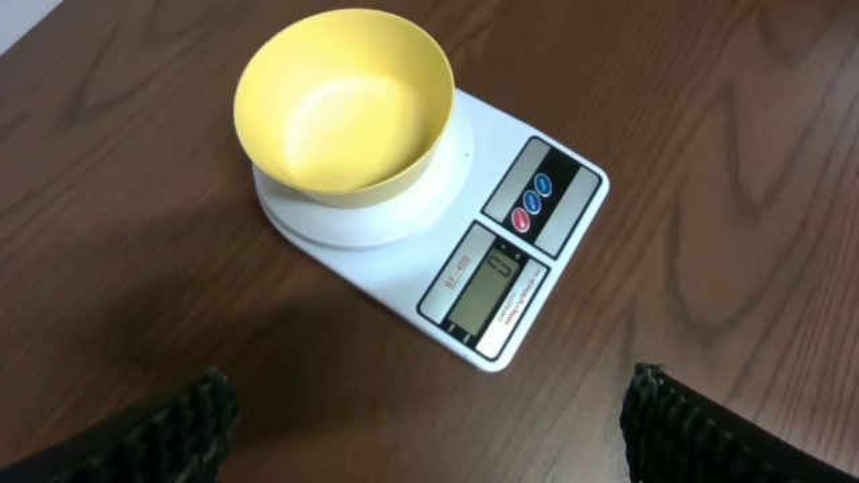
Expressed in the hand's own frame, the displacement to the pale yellow bowl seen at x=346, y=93 is 55 millimeters left, 35 millimeters up and 220 millimeters forward.
The separation between the fingertips and the white scale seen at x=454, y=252 measures 171 millimeters.
